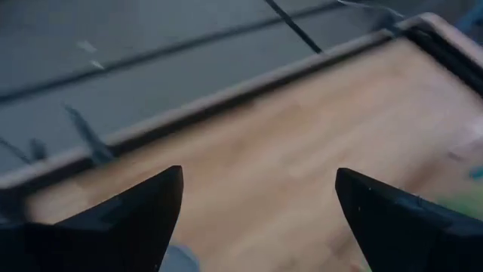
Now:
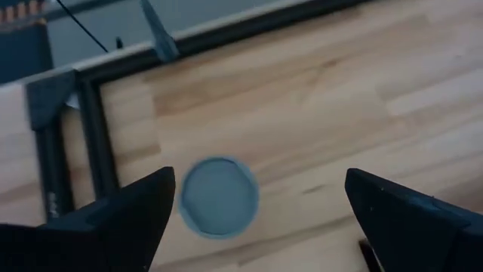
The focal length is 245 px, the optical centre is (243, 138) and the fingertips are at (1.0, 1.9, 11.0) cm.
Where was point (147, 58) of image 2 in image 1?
[80, 164]
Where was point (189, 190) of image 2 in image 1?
out of view
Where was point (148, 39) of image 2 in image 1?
[78, 145]
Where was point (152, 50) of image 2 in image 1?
[84, 156]
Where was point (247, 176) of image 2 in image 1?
[189, 255]
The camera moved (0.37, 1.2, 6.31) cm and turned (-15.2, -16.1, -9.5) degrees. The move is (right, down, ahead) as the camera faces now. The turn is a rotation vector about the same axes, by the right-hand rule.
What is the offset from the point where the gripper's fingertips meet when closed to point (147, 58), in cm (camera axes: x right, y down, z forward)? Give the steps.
Match in image 1: (80, 164)
Lens distortion: small
Corrected for the turn = (80, 164) rotated by (15.2, 16.1, 9.5) degrees = (167, 80)
Shift in y = 80 - 58 = 22 px
Pixels from centre = 80 - 138 = -58 px
Depth = (focal length * move down - pixels from centre * move ahead) / shift = (245 * 1.2 - (-58) * 6.31) / 22 = (294 - (-365.98)) / 22 = 659.98 / 22 = 30.0 cm
Right of the camera = (x - centre x) * depth / focal length = (147 - 243) * 30.0 / 245 = -11.8 cm
Down from the camera = (y - centre y) * depth / focal length = (58 - 138) * 30.0 / 245 = -9.8 cm
From the fingertips = (right, down, depth) - fingertips = (-11.8, -9.8, 30.0) - (1.0, 1.9, 11.0) = (-12.8, -11.7, 19.0) cm
If I closed now, would that point be between the fingertips? no
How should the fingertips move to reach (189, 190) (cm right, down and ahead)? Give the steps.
Match in image 1: out of view, so can't triangulate
Estimated depth ~ 19.2 cm
Right of the camera = (x - centre x) * depth / focal length = (189 - 243) * 19.2 / 245 = -4.2 cm
Down from the camera = (y - centre y) * depth / focal length = (190 - 138) * 19.2 / 245 = 4.1 cm
From the fingertips = (right, down, depth) - fingertips = (-4.2, 4.1, 19.2) - (1.0, 1.9, 11.0) = (-5.2, 2.2, 8.2) cm
If I closed now, would that point be between the fingertips? no
